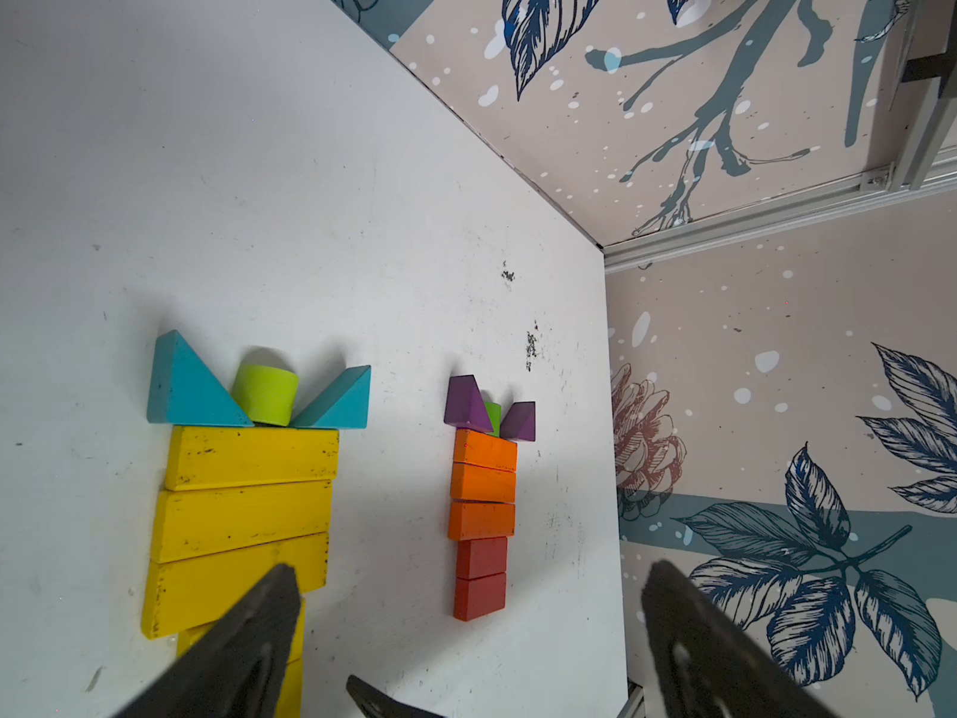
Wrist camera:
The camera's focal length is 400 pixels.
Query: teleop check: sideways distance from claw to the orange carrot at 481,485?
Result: Right by 1.1 centimetres
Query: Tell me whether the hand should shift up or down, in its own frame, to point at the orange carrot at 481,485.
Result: Down
